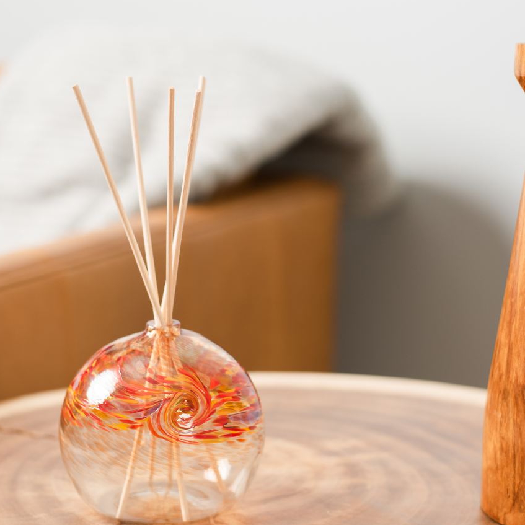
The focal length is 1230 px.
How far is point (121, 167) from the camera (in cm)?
119.8
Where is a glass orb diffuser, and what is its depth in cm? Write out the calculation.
Pixel: (160, 427)
Opposite edges: (60, 442), (261, 412)
Span in the image = √((261 − 60)² + (442 − 412)²) = 203 px
Real span ≈ 9.8 cm
Distance = focal length × real span / span in the image = 1230 × 9.8 / 203 = 59.4 cm
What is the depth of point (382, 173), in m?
1.295
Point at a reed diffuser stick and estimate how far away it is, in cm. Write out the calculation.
Pixel: (140, 189)
Opposite edges: (129, 77), (157, 325)
Span in the image = √((157 − 129)² + (325 − 77)²) = 250 px
Real span ≈ 12.1 cm
Distance = focal length × real span / span in the image = 1230 × 12.1 / 250 = 59.5 cm
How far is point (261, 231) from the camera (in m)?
1.155
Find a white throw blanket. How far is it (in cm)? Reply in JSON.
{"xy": [61, 167], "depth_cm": 122.8}
